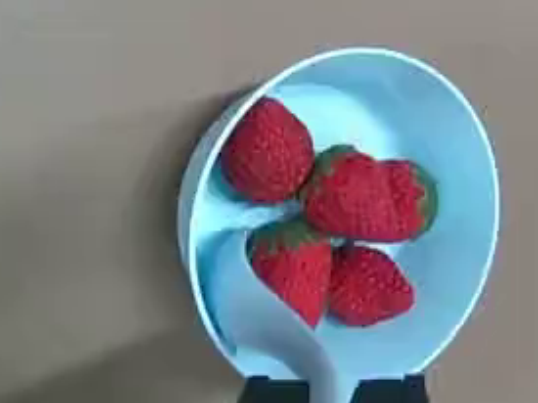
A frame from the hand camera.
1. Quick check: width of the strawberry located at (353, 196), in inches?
Close to 1.1 inches.
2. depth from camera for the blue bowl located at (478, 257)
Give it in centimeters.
28.7 centimeters, roughly.
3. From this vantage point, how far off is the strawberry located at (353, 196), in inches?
10.1 inches or so.
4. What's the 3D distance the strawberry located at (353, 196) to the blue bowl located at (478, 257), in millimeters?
Around 60 millimeters.
